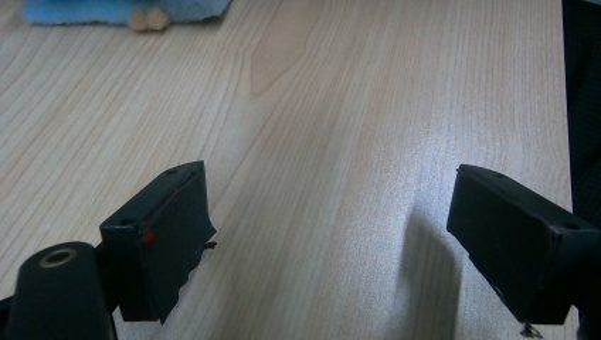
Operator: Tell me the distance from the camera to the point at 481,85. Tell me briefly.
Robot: Maybe 13.5 cm.
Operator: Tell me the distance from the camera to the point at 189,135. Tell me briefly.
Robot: Maybe 12.5 cm.
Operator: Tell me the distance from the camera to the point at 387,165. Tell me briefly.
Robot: Maybe 11.8 cm.
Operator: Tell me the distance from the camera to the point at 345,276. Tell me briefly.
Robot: Maybe 10.1 cm.
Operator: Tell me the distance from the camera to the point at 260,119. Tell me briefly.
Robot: Maybe 12.8 cm.
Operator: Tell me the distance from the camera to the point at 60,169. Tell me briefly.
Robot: Maybe 12.0 cm.
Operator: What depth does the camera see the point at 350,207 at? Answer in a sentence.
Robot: The depth is 11.1 cm.
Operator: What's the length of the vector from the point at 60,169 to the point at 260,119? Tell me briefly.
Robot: Around 8.1 cm, point to point.
